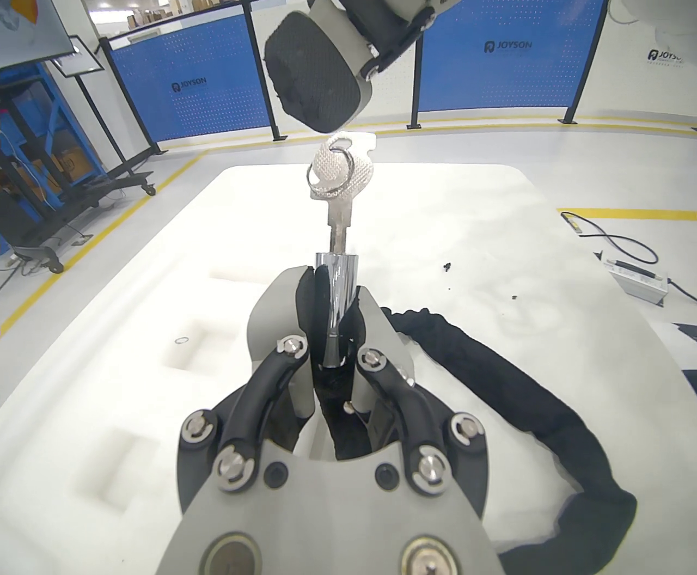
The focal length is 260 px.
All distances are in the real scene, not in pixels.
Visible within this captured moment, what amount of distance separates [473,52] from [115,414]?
3242 mm

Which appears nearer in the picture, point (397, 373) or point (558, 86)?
point (397, 373)

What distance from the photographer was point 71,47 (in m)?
1.52

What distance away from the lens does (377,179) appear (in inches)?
18.75

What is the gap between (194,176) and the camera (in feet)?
7.60

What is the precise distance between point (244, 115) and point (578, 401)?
10.935 feet

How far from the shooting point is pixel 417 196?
0.42 m

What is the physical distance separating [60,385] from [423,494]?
0.825 feet

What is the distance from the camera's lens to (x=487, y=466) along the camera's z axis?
6.3cm

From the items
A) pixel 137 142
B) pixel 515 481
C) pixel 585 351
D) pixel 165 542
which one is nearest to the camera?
pixel 165 542

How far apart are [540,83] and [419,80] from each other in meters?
1.14

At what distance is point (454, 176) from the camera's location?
1.530 feet

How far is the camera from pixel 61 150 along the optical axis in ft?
6.61

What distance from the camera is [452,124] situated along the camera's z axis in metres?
2.54

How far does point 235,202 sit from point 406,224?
28.9 centimetres

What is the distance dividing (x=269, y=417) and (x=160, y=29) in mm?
3657

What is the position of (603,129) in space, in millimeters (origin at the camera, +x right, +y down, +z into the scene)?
(2531, -1522, 2201)

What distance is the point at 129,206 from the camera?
2.00 metres

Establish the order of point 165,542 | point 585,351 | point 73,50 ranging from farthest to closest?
point 73,50 → point 585,351 → point 165,542

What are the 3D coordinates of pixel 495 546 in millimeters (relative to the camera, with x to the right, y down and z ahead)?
(91, 143, 133)

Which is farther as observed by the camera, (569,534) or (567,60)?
(567,60)

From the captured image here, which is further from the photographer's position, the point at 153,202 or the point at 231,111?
the point at 231,111

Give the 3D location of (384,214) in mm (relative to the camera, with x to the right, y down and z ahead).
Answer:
(76, -117, 392)
